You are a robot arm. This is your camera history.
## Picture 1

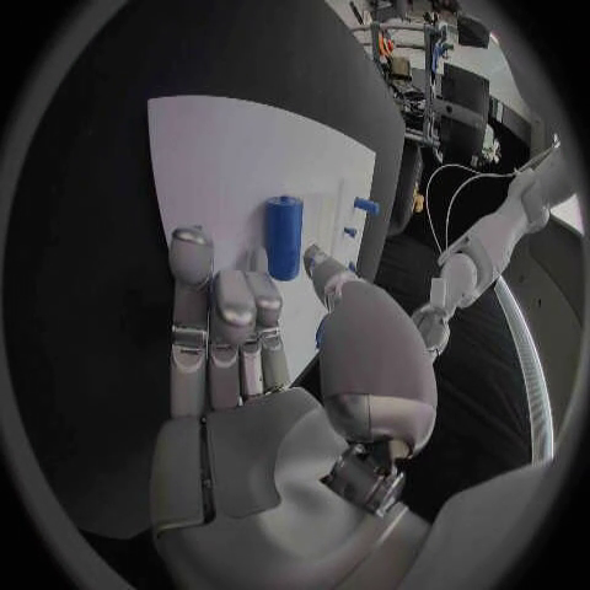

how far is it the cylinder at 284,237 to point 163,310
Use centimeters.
approximately 11.0 centimeters
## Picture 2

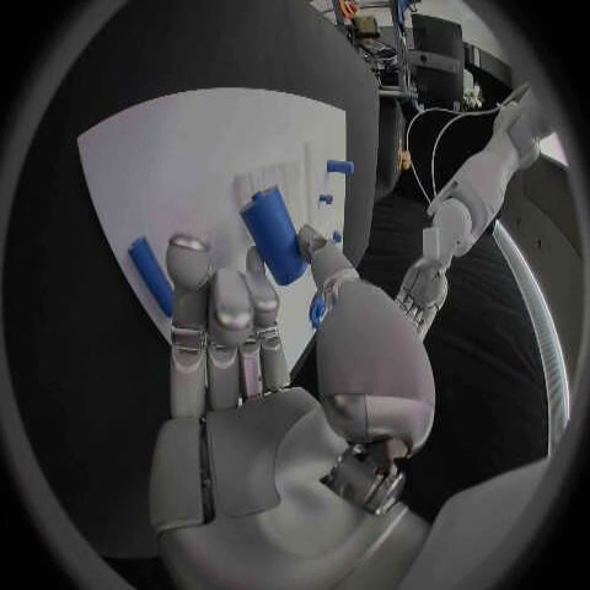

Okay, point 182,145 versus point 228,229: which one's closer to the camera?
point 182,145
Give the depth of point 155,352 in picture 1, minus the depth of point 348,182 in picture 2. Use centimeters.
-23.2 centimeters
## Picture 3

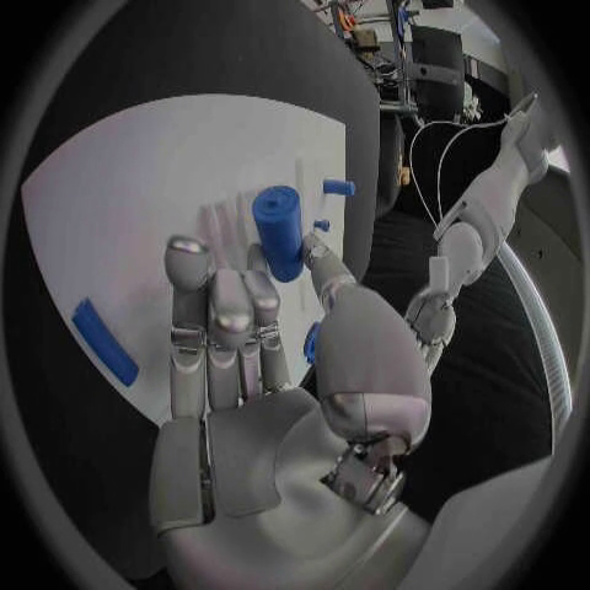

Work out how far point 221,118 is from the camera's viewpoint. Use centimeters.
approximately 8.9 centimeters
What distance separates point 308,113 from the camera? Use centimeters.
approximately 15.4 centimeters
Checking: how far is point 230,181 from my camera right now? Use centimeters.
approximately 11.4 centimeters
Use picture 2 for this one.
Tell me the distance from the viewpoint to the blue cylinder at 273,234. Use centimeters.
approximately 12.0 centimeters
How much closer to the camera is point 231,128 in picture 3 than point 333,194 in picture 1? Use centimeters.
11.4 centimeters
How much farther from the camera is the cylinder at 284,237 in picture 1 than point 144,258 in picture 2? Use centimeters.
5.6 centimeters
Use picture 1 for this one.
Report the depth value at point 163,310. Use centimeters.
approximately 10.8 centimeters
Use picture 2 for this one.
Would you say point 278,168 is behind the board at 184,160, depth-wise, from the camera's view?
yes
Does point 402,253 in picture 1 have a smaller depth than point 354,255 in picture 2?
no
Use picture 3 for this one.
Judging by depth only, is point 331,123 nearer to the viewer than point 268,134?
no
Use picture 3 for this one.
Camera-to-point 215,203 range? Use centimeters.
approximately 11.0 centimeters
